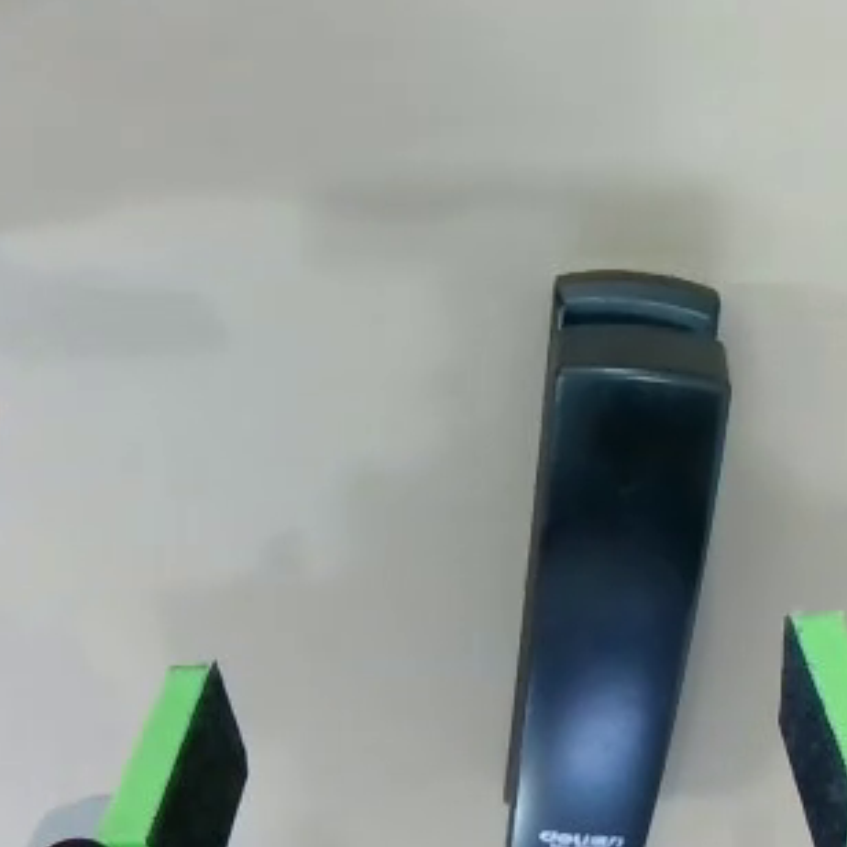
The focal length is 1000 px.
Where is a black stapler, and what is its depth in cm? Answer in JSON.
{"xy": [633, 424], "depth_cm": 14.8}
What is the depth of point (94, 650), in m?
0.233
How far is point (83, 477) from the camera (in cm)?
22.4
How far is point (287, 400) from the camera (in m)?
0.212
